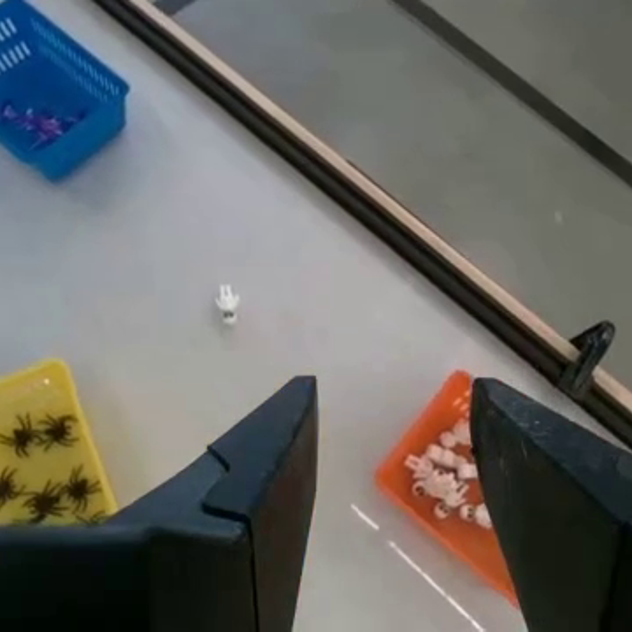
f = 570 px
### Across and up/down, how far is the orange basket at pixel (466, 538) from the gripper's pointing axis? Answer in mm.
right by 78, down by 270

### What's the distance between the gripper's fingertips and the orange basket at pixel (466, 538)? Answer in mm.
386

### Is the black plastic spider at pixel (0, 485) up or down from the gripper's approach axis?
down

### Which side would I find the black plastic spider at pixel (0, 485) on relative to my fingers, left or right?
left

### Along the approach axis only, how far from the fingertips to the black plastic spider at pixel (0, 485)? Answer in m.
0.256

